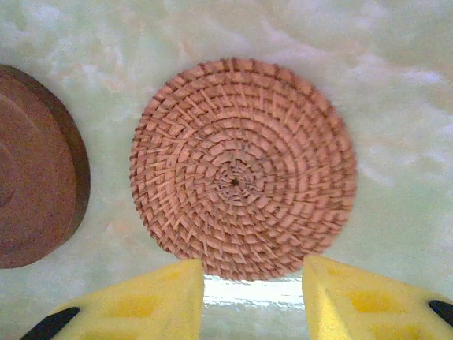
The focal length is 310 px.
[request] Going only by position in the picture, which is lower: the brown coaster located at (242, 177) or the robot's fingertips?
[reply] The robot's fingertips.
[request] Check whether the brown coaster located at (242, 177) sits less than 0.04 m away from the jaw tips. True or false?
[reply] False.
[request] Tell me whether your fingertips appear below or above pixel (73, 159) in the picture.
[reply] Below.
